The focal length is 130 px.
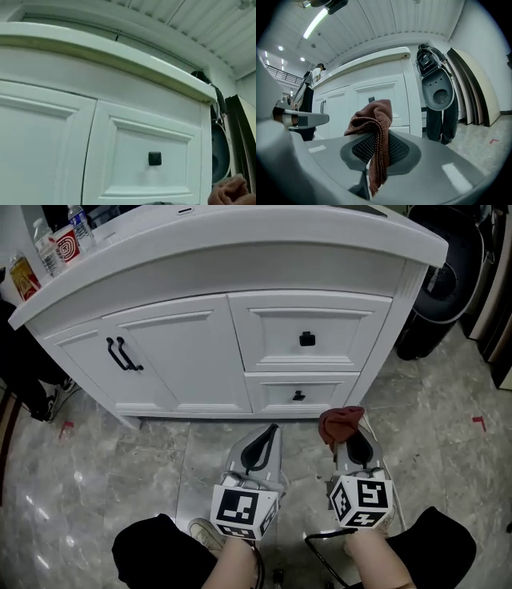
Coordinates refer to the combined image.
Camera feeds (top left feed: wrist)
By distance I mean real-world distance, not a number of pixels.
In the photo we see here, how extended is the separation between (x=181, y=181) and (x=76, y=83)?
342 millimetres

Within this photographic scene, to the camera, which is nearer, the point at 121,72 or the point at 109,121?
the point at 109,121

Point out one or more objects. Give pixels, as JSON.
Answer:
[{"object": "cabinet", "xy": [16, 168]}]

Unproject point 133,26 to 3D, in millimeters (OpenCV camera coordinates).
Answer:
(45, -1249, 2073)

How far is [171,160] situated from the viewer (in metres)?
0.27

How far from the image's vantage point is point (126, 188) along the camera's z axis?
222 millimetres

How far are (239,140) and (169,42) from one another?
1939mm

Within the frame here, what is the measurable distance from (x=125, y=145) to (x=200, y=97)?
0.28 m

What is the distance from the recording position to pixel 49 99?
0.26 m

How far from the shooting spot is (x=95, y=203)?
0.19 metres

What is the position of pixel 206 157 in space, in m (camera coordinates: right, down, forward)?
(0.227, 0.153, 0.296)

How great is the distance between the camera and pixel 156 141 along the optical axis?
0.28 meters

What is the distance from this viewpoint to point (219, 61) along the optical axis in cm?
226.8

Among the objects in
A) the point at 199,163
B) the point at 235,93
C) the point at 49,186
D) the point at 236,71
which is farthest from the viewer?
the point at 236,71

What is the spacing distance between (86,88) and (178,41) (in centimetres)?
232.2

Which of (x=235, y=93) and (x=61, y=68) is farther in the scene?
(x=235, y=93)

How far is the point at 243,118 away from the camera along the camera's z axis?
52.86 inches

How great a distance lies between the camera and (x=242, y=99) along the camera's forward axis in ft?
5.05
